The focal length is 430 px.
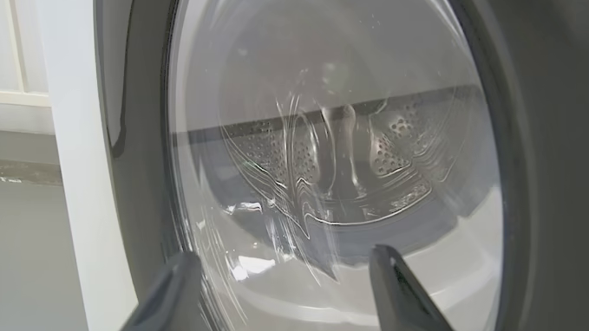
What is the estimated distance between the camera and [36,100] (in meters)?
1.224

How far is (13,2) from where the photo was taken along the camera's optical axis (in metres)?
1.130

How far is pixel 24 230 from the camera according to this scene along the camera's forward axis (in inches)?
38.26

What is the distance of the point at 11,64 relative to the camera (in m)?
1.198

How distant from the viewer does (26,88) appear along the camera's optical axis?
1.227 m

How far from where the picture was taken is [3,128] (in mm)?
1329

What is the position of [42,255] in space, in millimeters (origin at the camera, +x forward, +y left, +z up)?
(888, 529, -190)

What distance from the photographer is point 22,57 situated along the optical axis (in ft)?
3.899

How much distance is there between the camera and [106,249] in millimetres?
455

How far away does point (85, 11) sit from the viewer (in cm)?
37.0
